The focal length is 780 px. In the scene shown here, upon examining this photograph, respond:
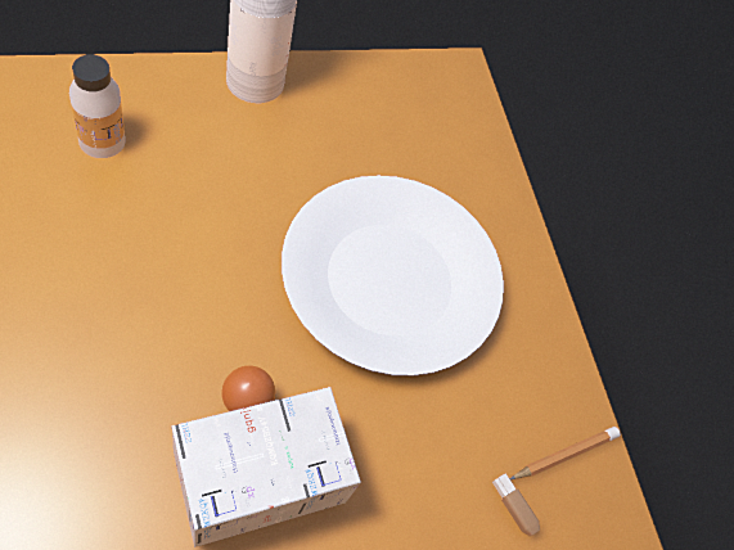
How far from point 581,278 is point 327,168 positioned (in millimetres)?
1282

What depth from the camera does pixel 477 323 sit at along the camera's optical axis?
70.6cm

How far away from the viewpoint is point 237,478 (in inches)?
21.65

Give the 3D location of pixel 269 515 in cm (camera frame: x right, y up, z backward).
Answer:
(-7.1, -17.5, -56.8)

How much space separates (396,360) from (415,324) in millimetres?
49

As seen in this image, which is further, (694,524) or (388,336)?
(694,524)

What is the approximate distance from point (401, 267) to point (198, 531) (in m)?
0.31

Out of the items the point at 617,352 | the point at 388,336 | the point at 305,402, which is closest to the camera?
the point at 305,402

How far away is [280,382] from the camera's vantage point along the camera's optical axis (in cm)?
66.1

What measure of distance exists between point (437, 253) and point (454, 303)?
0.181 feet

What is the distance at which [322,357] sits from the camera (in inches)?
26.73

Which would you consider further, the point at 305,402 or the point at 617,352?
the point at 617,352

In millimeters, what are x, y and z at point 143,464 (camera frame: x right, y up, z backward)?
(-173, -147, -607)

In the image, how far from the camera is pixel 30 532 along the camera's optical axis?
568 mm

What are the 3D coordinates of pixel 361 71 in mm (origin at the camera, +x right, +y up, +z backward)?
(-5, 221, -849)

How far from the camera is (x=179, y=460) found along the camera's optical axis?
55.1 centimetres

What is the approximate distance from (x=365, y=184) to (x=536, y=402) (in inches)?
10.15

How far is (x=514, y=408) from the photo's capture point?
69.2cm

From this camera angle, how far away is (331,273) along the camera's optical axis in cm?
71.6

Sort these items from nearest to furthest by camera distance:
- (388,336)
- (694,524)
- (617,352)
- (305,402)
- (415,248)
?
(305,402), (388,336), (415,248), (694,524), (617,352)

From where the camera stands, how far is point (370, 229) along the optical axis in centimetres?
74.8

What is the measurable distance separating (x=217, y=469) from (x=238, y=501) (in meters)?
0.03
